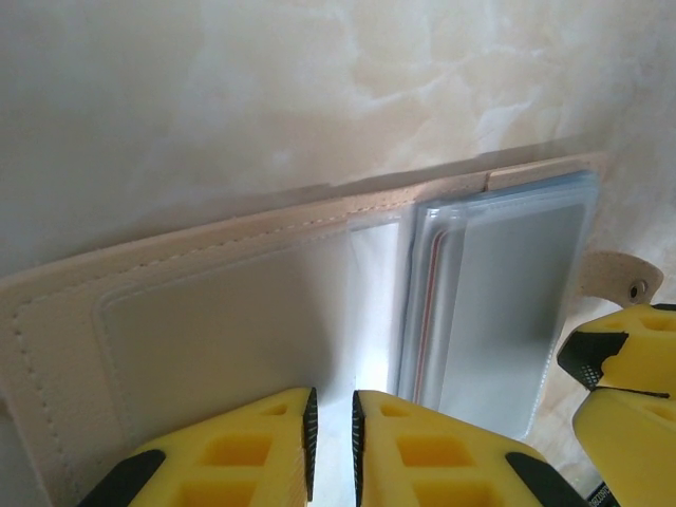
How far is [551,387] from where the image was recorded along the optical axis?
0.198 m

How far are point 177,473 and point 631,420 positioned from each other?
0.333 feet

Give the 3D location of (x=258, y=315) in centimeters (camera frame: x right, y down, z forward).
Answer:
(-1.4, 1.1, 8.0)

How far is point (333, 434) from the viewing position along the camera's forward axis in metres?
0.108

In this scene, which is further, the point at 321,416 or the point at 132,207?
the point at 321,416

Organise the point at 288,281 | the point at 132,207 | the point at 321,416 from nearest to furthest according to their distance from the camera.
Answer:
the point at 132,207
the point at 288,281
the point at 321,416

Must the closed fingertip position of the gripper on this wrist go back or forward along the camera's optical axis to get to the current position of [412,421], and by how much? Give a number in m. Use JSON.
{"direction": "back", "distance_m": 0.020}

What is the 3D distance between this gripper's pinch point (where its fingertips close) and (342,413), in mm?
15

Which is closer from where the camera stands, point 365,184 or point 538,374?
point 365,184

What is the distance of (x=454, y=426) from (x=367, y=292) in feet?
0.115

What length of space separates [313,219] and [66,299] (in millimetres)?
43

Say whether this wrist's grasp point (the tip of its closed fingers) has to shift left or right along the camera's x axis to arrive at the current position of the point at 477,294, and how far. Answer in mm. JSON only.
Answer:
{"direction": "right", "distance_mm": 39}

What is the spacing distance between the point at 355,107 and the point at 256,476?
0.210ft

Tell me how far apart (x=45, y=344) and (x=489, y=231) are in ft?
0.319

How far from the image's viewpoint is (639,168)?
168 millimetres

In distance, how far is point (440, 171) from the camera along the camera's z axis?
0.098 metres

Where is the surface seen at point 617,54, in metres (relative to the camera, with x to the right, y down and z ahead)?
(0.088, -0.062, 0.127)

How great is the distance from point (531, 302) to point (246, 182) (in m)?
0.103

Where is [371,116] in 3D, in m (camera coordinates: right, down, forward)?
(0.008, -0.027, 0.081)

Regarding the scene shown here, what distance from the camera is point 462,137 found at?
3.87 inches

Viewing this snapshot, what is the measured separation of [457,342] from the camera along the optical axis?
0.116 meters

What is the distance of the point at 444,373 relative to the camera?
11.8cm

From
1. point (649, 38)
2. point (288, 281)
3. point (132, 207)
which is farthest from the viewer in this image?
point (649, 38)

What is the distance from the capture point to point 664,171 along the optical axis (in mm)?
186

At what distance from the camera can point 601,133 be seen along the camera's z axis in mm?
138

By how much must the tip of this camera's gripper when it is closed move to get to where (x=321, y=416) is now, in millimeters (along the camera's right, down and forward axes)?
(-3, 5, 9)

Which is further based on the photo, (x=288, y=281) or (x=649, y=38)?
(x=649, y=38)
